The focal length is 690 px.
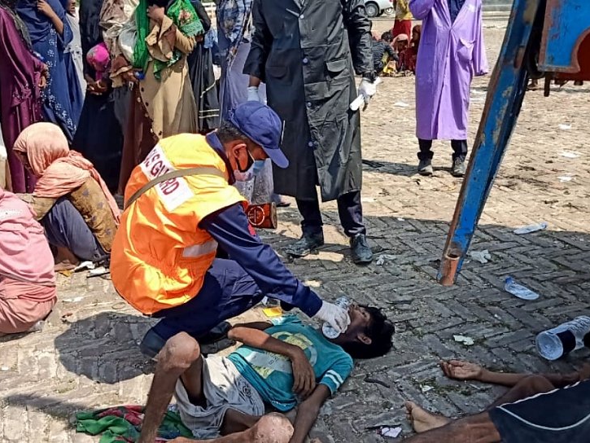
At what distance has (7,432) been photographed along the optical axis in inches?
115

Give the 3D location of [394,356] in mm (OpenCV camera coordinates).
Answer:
(497, 674, 3447)

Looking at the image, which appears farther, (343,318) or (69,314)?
(69,314)

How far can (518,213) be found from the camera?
5.41m

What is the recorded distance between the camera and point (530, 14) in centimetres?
239

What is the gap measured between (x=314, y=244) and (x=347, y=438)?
2.07 metres

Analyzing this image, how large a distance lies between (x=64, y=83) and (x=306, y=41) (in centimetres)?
278

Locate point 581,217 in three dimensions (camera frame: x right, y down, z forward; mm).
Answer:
(2170, -28, 5236)

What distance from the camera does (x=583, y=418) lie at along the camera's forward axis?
2414 mm

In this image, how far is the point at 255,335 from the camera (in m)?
3.09

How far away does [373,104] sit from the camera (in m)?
10.6

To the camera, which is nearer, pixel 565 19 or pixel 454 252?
pixel 565 19

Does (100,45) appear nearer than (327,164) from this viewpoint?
No

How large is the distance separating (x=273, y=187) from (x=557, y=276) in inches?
80.5

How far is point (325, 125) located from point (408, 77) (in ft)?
30.2

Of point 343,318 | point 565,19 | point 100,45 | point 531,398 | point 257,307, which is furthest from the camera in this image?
point 100,45

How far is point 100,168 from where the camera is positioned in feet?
19.8

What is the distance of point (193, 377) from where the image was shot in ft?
9.10

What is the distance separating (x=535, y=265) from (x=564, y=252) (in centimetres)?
31

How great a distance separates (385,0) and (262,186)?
17386 millimetres

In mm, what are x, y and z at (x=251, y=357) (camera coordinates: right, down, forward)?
(-197, 608, 3086)

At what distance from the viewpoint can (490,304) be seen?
3.94 meters

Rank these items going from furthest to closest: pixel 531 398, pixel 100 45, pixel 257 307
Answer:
pixel 100 45, pixel 257 307, pixel 531 398
